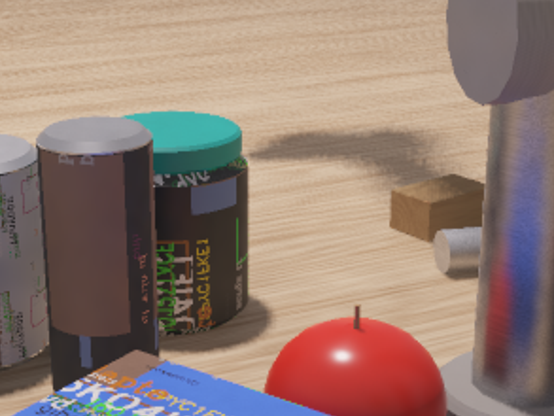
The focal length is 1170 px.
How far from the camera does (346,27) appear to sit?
1.54 metres

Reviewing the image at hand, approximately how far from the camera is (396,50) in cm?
140.0

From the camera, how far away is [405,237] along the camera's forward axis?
79.1 centimetres

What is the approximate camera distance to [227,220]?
0.63 meters

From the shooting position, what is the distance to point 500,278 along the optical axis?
0.48m
